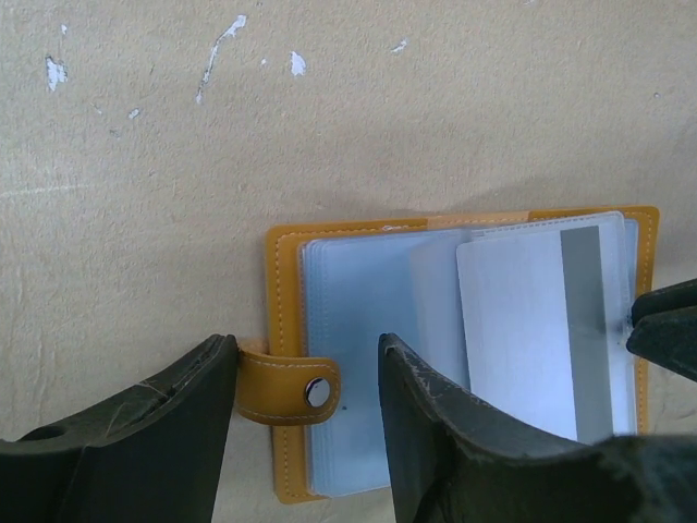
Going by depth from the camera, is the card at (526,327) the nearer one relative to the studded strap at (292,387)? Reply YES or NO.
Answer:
NO.
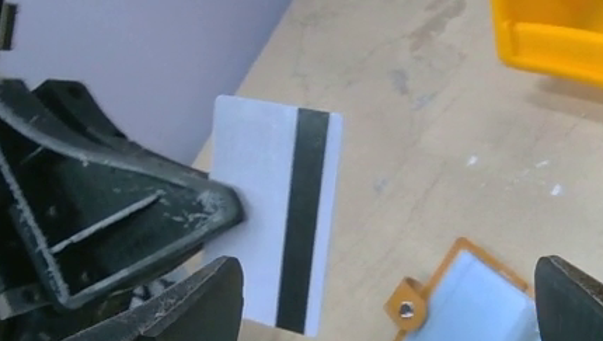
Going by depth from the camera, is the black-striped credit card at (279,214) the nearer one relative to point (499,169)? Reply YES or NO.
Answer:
YES.
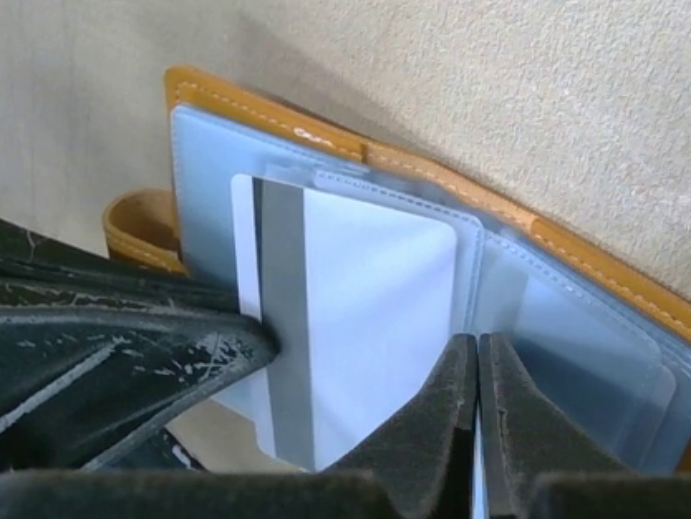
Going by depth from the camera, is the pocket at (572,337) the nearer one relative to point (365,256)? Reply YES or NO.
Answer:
YES.
